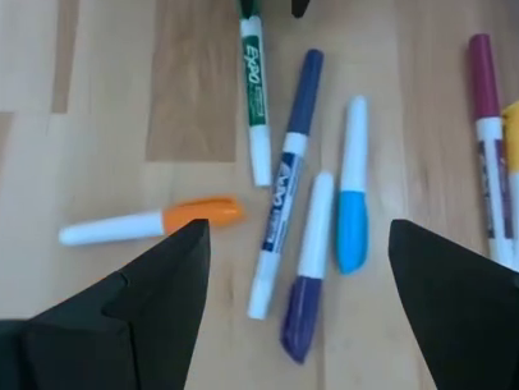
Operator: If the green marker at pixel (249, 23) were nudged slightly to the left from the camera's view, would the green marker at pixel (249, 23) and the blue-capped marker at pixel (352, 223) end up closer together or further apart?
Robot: Further apart.
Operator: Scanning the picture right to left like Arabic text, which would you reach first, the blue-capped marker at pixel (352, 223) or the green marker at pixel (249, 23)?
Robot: The blue-capped marker.
